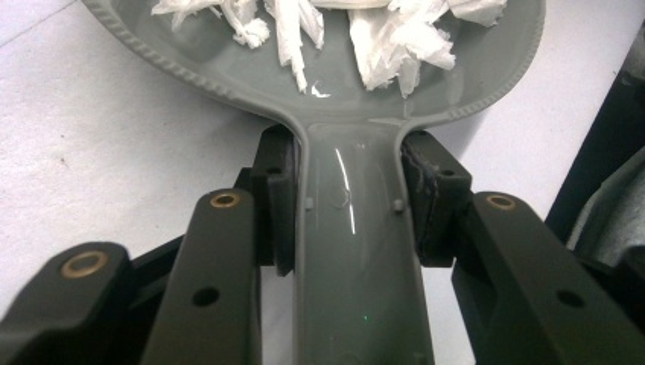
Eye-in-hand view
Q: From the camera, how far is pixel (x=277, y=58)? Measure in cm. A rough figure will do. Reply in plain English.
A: Measured from the camera, pixel (x=277, y=58) is 12 centimetres away.
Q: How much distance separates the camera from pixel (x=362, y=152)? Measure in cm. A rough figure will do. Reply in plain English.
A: Pixel (x=362, y=152) appears at a camera distance of 9 centimetres.
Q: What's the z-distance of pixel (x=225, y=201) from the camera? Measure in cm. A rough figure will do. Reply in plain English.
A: The camera sees pixel (x=225, y=201) at a depth of 8 centimetres.
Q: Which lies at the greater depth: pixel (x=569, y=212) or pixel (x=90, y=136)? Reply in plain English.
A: Looking at pixel (x=569, y=212) and pixel (x=90, y=136), the one further back is pixel (x=569, y=212).
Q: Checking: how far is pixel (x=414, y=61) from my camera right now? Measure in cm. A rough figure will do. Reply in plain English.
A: The picture puts pixel (x=414, y=61) at a depth of 12 centimetres.
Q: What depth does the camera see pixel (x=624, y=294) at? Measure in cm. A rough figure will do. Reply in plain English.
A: Along the camera's viewing axis, pixel (x=624, y=294) is 7 centimetres out.
